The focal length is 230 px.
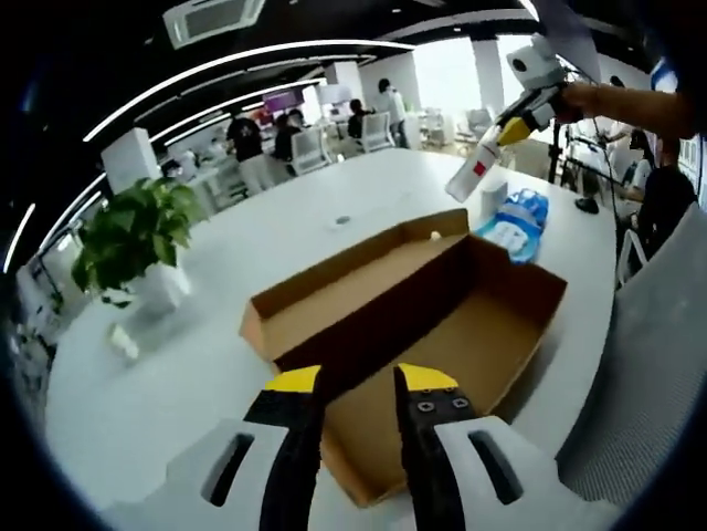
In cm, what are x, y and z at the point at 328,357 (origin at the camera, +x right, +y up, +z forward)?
(-3.4, -9.7, 22.8)

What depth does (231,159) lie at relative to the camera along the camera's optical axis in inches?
93.73

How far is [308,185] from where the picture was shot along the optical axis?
889 mm

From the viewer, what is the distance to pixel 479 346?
257 millimetres

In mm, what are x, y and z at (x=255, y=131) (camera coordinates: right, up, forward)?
(-1233, 1556, 2202)

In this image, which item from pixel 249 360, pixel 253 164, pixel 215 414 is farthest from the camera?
pixel 253 164

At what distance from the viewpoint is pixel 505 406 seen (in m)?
0.188

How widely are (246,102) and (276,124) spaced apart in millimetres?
3567

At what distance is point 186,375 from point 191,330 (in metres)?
0.112

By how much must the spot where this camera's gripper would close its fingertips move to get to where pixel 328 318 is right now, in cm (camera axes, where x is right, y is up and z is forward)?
(-3.2, -0.6, 11.5)

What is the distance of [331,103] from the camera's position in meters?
3.191

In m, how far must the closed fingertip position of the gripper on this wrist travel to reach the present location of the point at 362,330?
0.119

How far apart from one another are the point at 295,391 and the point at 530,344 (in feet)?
0.961

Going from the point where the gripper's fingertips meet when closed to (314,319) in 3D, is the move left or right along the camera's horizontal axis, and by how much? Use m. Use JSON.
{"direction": "left", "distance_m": 0.050}

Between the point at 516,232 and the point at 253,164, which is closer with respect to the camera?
the point at 516,232

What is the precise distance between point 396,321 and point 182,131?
6.662 metres

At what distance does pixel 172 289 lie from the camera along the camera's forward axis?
0.393m

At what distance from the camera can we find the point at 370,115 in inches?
104.21

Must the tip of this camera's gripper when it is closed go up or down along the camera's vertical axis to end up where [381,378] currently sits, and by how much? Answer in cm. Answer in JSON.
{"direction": "down", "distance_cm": 8.5}

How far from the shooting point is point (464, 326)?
0.286m

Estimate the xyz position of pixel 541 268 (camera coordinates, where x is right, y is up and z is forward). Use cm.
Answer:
(21.0, -0.4, 21.3)

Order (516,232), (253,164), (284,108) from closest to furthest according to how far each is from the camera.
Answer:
(516,232) → (253,164) → (284,108)

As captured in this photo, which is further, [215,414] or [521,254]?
[521,254]

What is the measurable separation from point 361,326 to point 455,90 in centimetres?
546.9

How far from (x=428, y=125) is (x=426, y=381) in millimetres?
5195

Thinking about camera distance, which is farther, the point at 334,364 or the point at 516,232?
the point at 516,232

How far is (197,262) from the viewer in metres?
0.573
